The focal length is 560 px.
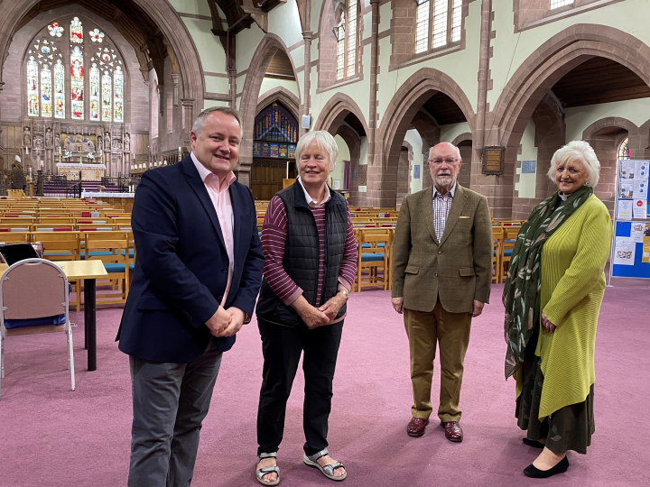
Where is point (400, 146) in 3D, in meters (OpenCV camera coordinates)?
(1.84, -2.36, 13.58)

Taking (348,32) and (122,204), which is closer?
(348,32)

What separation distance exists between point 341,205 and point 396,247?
57cm

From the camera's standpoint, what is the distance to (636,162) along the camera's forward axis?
300 inches

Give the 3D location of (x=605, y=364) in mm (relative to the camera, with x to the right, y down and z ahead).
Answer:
(2093, 906, 4115)

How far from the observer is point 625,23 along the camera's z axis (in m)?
7.85

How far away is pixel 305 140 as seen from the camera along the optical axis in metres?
2.32

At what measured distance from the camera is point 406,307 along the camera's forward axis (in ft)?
9.42

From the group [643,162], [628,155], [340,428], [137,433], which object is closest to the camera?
[137,433]

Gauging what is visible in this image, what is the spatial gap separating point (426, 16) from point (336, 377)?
426 inches

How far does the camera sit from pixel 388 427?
3007 mm

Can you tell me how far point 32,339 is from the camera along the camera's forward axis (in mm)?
4599

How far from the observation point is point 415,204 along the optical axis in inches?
114

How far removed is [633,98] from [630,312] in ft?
22.7

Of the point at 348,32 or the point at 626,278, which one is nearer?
the point at 626,278

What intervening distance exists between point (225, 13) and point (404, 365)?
19.7m

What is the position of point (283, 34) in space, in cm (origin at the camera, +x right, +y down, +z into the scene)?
(-131, -670, 1804)

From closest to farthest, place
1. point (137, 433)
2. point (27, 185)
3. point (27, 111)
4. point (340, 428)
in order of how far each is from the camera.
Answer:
1. point (137, 433)
2. point (340, 428)
3. point (27, 185)
4. point (27, 111)

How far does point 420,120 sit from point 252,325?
13.1m

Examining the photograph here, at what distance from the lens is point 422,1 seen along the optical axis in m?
12.6

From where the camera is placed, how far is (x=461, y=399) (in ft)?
11.2

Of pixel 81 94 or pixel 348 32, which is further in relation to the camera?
pixel 81 94

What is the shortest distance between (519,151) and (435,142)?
363 cm
